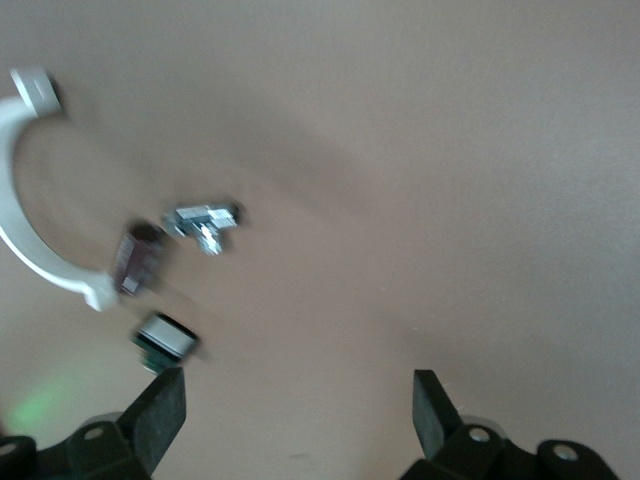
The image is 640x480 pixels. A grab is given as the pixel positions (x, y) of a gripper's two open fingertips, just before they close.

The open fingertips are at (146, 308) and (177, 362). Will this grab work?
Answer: Yes

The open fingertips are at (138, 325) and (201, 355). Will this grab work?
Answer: Yes

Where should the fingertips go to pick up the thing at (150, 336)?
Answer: [[140, 311], [196, 362]]

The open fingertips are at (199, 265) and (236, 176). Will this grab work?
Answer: Yes

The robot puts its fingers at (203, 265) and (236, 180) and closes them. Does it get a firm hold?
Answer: Yes

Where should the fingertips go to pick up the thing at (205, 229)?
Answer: [[187, 187], [234, 257]]

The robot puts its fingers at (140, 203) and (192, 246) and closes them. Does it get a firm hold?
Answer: No

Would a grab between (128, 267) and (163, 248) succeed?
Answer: No

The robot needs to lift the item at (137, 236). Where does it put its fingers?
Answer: [[115, 239], [177, 273]]

